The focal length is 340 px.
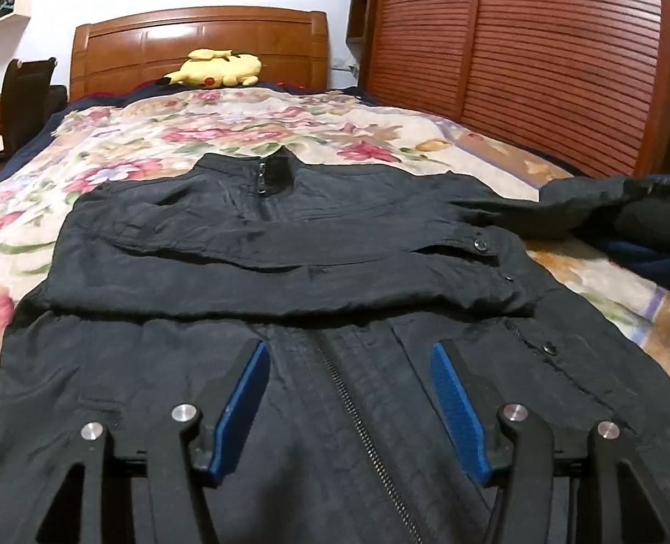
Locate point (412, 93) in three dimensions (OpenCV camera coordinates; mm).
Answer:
(322, -759, 1260)

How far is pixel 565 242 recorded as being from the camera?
420 millimetres

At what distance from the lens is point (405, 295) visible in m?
0.24

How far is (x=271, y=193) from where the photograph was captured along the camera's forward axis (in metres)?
0.45

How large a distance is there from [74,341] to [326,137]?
721mm

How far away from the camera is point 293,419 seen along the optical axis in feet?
0.54

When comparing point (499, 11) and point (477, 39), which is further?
point (477, 39)

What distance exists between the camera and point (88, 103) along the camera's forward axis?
110.9 cm

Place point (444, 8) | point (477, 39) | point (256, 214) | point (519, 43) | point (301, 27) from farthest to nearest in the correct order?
point (301, 27), point (444, 8), point (477, 39), point (519, 43), point (256, 214)

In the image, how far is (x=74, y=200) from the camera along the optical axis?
427 mm

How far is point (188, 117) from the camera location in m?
1.05

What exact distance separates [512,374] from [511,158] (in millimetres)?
626

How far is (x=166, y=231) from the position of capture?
12.21 inches

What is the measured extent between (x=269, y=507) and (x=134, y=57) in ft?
6.26

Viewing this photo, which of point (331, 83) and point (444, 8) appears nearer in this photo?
point (444, 8)

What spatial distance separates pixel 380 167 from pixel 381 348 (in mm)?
380

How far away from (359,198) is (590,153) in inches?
27.64

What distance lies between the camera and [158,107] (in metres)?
1.12

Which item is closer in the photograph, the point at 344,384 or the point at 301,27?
the point at 344,384

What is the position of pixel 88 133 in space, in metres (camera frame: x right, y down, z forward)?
(-0.844, -0.455, 0.843)

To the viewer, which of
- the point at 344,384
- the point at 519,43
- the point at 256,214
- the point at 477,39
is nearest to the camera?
the point at 344,384

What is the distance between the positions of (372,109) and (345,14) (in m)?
1.18

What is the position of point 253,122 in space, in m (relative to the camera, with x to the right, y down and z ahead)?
(-0.263, -0.473, 0.974)
